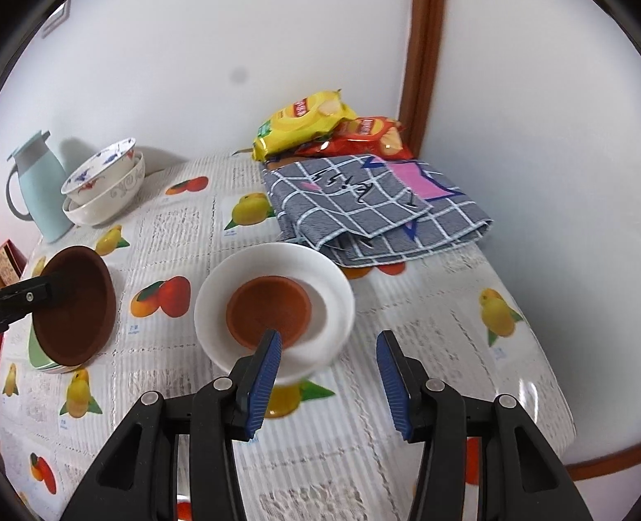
Please identify which of the white bowl at column 324, row 275 and the surface at column 387, row 93 is nearest the camera.
[A] the white bowl at column 324, row 275
[B] the surface at column 387, row 93
Answer:
A
What is the distance between the camera and the smaller brown bowl at column 269, row 310?
[A] 0.10 metres
[B] 0.14 metres
[C] 0.29 metres
[D] 0.20 metres
Answer:
D
Distance from camera: which is greater, the surface at column 389, row 170 or the surface at column 143, row 309?
[A] the surface at column 143, row 309
[B] the surface at column 389, row 170
Answer:
B
